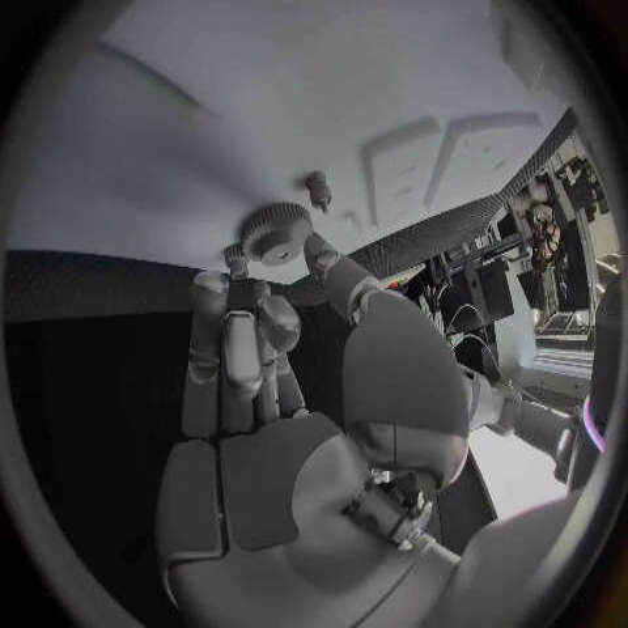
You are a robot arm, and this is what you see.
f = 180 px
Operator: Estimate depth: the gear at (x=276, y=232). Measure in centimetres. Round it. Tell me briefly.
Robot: About 12 cm.
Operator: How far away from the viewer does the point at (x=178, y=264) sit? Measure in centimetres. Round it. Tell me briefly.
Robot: I'd say 13 cm.
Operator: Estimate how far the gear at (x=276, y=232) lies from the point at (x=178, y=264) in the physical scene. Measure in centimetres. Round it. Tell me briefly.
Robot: The distance is about 9 cm.
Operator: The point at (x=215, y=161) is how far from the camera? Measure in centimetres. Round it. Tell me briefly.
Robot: Estimated at 7 cm.
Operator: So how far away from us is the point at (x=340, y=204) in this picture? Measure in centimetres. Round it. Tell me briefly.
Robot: The point at (x=340, y=204) sits about 14 cm away.
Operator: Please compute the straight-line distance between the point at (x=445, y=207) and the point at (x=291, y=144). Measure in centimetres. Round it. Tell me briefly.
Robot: My estimate is 23 cm.
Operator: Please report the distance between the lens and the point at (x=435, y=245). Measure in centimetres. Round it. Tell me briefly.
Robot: Roughly 38 cm from the viewpoint.
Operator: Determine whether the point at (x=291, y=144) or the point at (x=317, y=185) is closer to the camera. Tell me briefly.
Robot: The point at (x=291, y=144), it seems.
